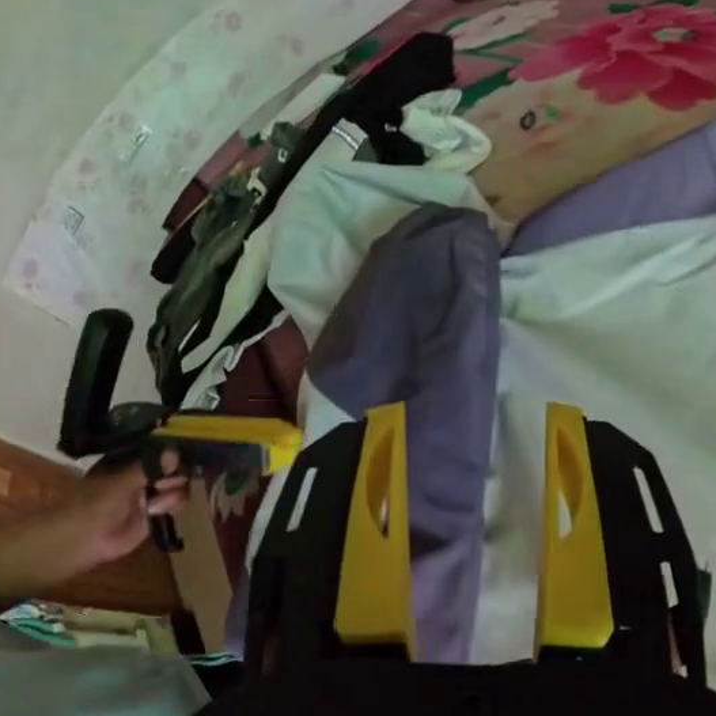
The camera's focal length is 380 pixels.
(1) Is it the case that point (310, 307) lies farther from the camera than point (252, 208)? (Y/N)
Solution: N.
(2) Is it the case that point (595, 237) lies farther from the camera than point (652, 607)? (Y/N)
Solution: Y.
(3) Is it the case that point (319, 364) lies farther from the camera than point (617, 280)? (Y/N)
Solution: Y.
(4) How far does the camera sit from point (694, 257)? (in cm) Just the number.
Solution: 20.9
